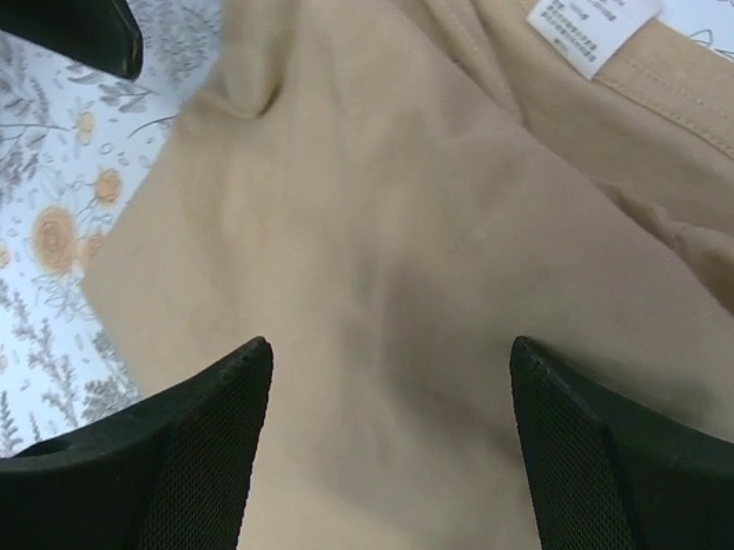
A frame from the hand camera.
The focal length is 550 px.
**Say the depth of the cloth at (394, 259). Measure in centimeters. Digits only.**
16.5

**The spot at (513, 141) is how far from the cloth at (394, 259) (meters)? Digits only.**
0.050

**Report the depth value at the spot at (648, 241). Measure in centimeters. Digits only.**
12.3

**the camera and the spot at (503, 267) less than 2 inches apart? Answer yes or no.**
No

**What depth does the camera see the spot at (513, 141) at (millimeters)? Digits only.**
136

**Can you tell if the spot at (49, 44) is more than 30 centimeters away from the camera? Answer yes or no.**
No

